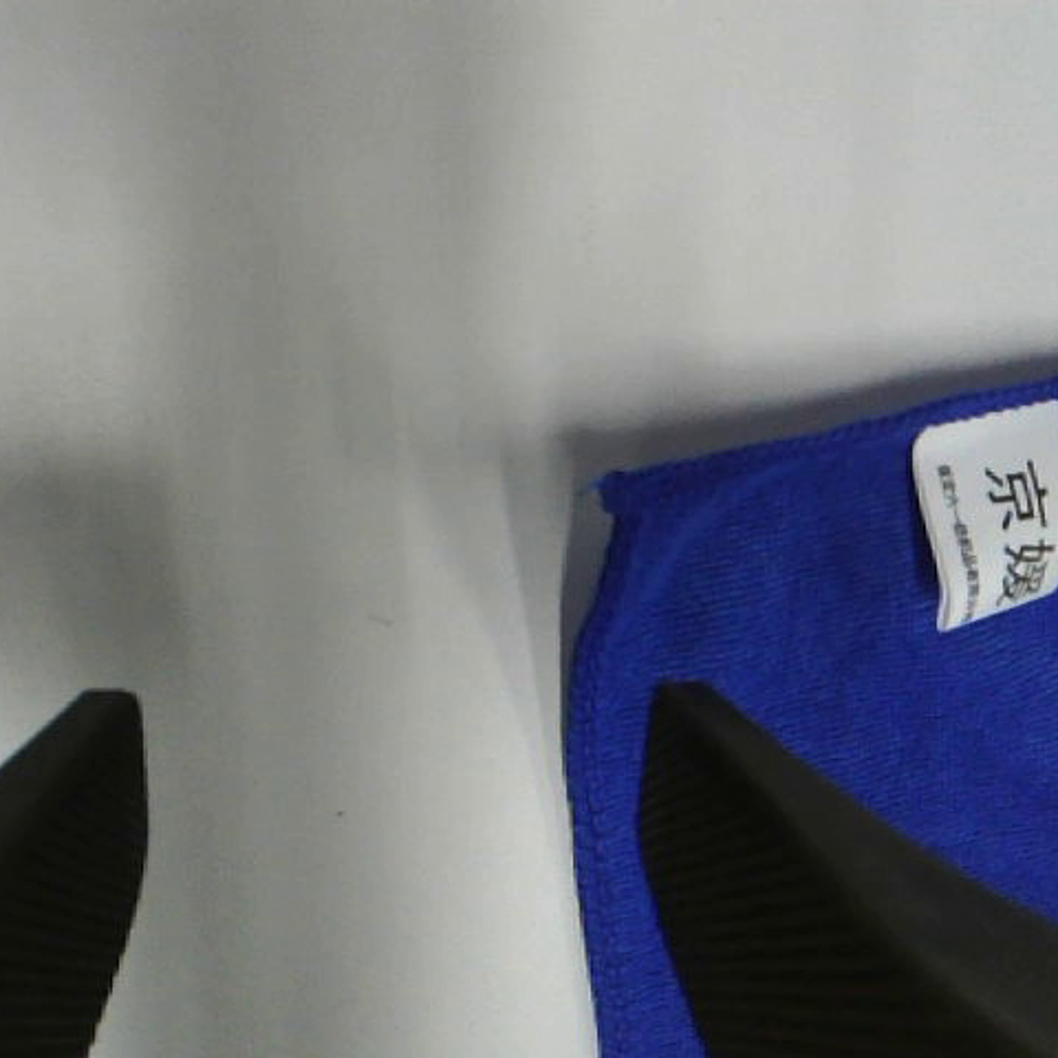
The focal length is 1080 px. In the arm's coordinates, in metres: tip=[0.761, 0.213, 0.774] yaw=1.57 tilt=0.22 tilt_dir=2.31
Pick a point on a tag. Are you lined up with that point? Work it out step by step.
Tag: pixel (995, 474)
Where the gripper would land: (336, 627)
Offset right in the image ≈ 0.097 m
Offset up in the image ≈ 0.025 m
Image right, in the arm's axes = (cos(yaw), sin(yaw)) = (cos(1.57), sin(1.57)) = (0.001, 1.000)
Image up, in the arm's axes = (-sin(yaw), cos(yaw)) = (-1.000, 0.001)
Move = offset right × image right + offset up × image up = 0.097 × (0.001, 1.000) + 0.025 × (-1.000, 0.001) = (-0.025, 0.097) m
Target = tip + move = (0.761, 0.213) + (-0.025, 0.097) = (0.736, 0.310) m
Length of the move = √((-0.025)² + 0.097²) = 0.100 m
Lined up (within 0.02 m)? 0.100 ≥ 0.02, so no
